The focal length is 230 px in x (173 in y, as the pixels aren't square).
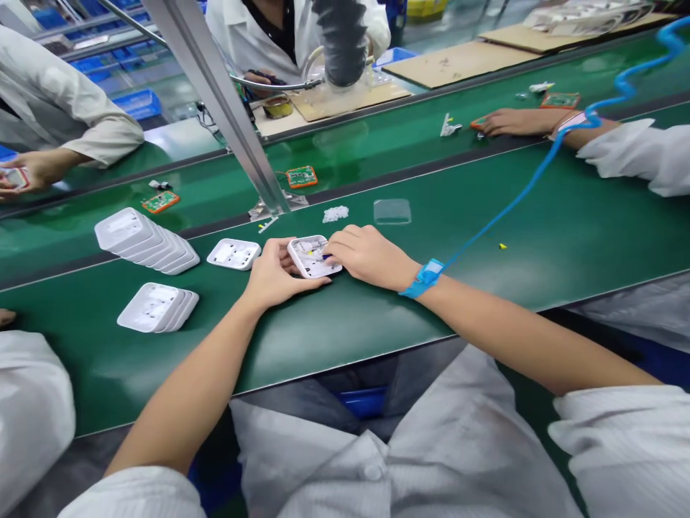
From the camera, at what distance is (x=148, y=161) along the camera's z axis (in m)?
0.634

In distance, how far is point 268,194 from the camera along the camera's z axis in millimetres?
371

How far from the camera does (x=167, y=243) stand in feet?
0.998

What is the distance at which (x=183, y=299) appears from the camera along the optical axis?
0.981 feet

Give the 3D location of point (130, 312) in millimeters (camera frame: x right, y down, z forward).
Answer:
(-303, 101, 277)

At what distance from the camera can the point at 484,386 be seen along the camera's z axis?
0.378 meters

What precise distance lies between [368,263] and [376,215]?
18.1 cm

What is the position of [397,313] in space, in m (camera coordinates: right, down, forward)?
(0.070, 0.098, 0.323)

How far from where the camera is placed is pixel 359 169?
753 millimetres

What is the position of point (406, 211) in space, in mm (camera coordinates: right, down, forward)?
(106, -112, 426)

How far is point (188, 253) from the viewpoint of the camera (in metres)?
0.346

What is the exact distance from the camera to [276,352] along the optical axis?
11.65 inches

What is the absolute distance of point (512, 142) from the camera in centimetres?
55.4

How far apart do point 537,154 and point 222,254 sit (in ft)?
2.124
